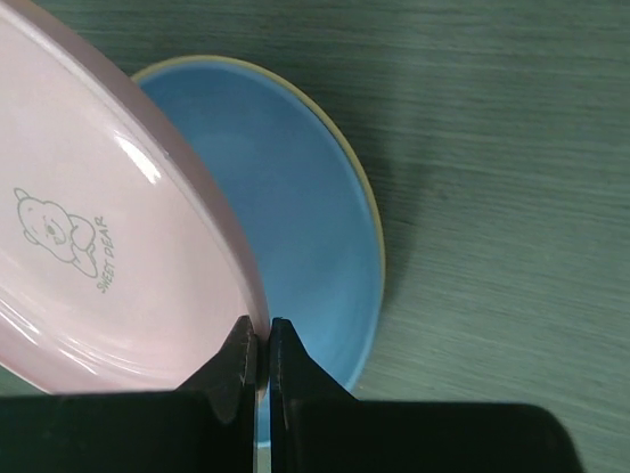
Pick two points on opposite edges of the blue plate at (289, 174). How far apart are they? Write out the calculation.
Real size ~ 15.1 cm
Opposite edges: (210, 57), (373, 339)
Size in the image = sqrt((373 - 210)**2 + (339 - 57)**2) = 326 px
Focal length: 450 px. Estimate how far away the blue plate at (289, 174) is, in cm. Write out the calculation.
Distance = focal length * real size / size in the image = 450 * 15.1 / 326 = 20.8 cm
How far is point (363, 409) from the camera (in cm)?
3.4
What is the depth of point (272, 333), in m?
0.125
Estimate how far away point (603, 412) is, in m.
0.218
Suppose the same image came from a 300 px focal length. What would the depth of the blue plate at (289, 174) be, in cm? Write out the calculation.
Distance = focal length * real size / size in the image = 300 * 15.1 / 326 = 13.9 cm
